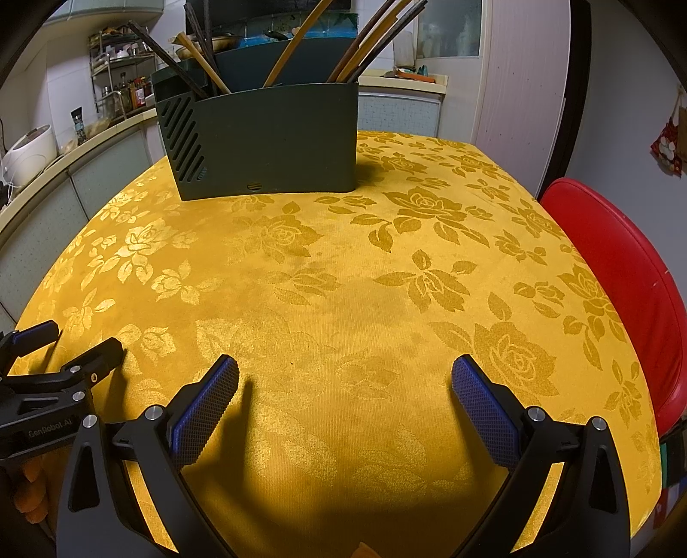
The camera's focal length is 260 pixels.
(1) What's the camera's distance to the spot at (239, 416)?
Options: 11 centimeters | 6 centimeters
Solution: 11 centimeters
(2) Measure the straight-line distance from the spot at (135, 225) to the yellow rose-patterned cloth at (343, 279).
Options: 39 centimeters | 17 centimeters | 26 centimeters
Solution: 26 centimeters
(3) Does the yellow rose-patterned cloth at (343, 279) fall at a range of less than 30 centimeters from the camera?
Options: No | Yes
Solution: Yes
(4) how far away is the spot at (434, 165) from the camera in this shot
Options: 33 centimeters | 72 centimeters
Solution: 33 centimeters
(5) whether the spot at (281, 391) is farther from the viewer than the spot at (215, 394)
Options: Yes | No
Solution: Yes
